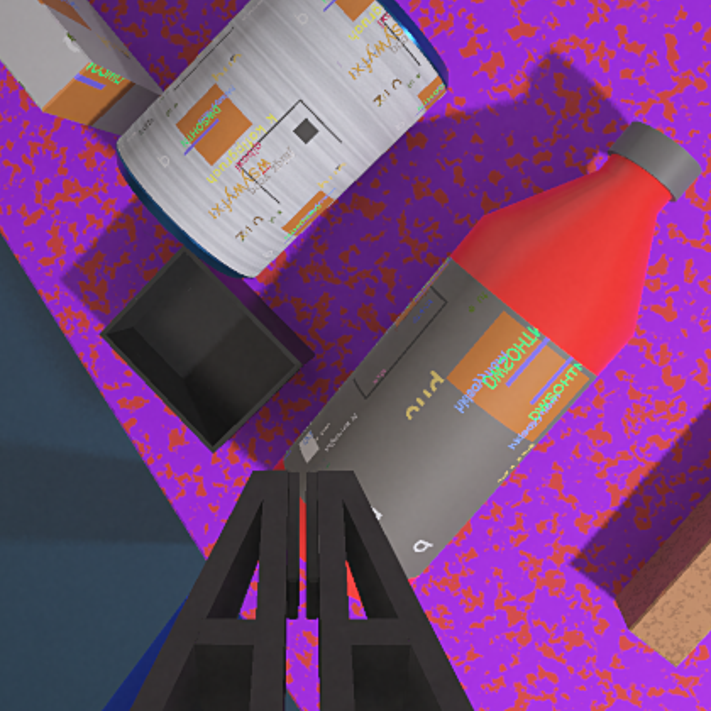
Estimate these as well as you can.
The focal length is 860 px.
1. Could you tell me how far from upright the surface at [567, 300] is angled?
83 deg.
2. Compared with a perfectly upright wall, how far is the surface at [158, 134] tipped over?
59 deg.
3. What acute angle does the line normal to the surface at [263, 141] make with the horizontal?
74 deg.
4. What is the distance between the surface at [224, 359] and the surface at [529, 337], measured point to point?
5.6 inches.
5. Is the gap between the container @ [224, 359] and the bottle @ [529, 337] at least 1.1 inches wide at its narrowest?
Nope.
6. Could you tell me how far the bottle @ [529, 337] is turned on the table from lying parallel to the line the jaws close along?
51 deg.
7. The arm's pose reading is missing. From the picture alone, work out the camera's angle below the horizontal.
80 deg.
